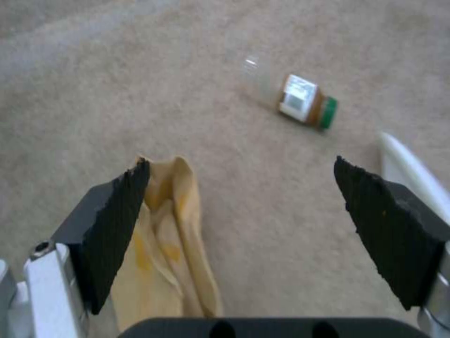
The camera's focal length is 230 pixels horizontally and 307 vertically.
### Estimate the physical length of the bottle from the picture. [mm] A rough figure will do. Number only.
187

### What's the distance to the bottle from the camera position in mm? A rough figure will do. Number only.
377

